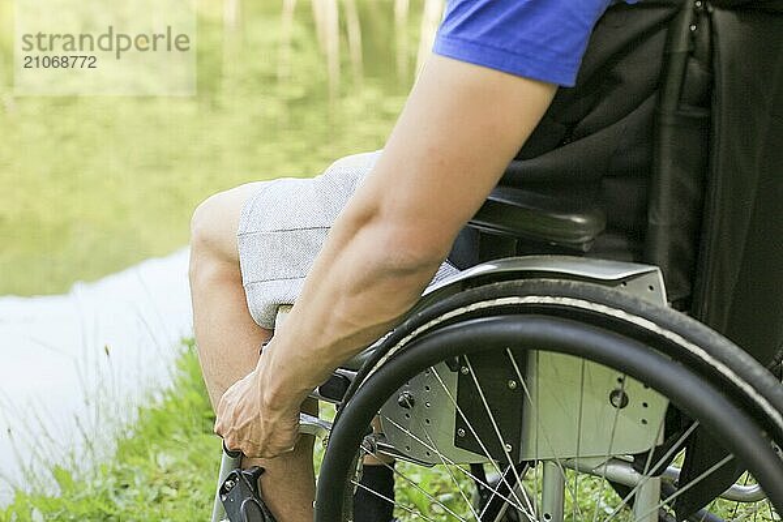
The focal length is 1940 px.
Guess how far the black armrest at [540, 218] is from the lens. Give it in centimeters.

260 cm

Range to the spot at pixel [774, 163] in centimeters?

264 cm

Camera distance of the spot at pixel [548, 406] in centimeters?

268 cm

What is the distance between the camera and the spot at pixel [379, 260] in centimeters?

255 cm

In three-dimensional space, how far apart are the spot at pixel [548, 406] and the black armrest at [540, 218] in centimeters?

27 cm

